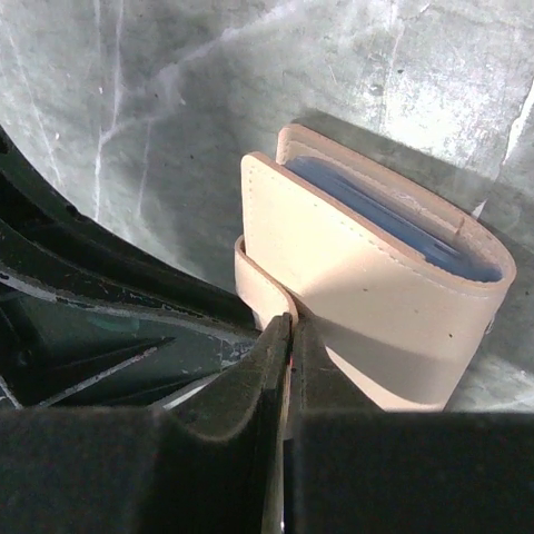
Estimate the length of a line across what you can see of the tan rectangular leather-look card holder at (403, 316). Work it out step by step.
Physical span ≈ 7.5 cm
Edge pixels: (244, 207), (479, 341)
Span in the image = √((479 - 244)² + (341 - 207)²) = 271 px
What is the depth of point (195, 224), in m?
0.201
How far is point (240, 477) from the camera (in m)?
0.050
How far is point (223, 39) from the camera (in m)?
0.140
